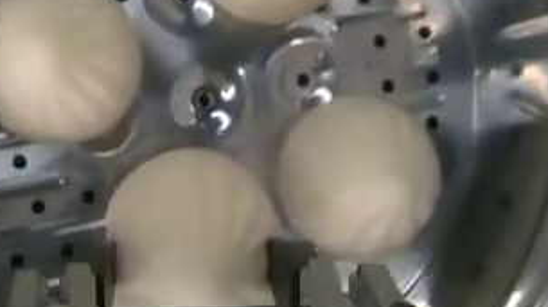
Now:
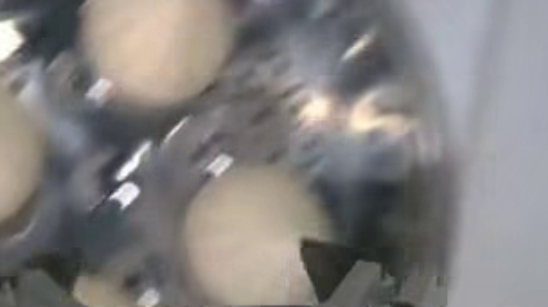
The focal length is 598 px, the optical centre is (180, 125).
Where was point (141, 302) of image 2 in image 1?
[231, 222]
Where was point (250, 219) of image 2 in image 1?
[353, 152]
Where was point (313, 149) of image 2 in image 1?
[437, 81]
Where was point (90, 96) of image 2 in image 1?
[197, 7]
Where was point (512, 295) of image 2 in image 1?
out of view
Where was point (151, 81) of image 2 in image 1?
out of view
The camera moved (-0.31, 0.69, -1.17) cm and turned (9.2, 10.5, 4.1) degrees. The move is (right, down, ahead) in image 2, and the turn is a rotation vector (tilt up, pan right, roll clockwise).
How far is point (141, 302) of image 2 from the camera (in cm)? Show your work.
In image 1: (231, 222)
Lens distortion: small
Without the rotation = (231, 222) rotated by (-9.2, -10.5, -4.1) degrees = (131, 324)
Disparity in y = 324 − 302 = 22 px
Pixels from centre = 324 − 125 = 199 px
Depth = (focal length × move down − pixels from centre × move ahead) ÷ disparity = (598 × 0.69 − 199 × (-1.17)) ÷ 22 = (412.62 − (-232.83)) ÷ 22 = 645.45 ÷ 22 = 29.3 cm
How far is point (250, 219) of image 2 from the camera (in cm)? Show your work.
In image 1: (353, 152)
Lens distortion: small
Without the rotation = (353, 152) rotated by (-9.2, -10.5, -4.1) degrees = (246, 239)
Disparity in y = 239 − 219 = 20 px
Pixels from centre = 239 − 125 = 114 px
Depth = (focal length × move down − pixels from centre × move ahead) ÷ disparity = (598 × 0.69 − 114 × (-1.17)) ÷ 20 = (412.62 − (-133.38)) ÷ 20 = 546 ÷ 20 = 27.3 cm
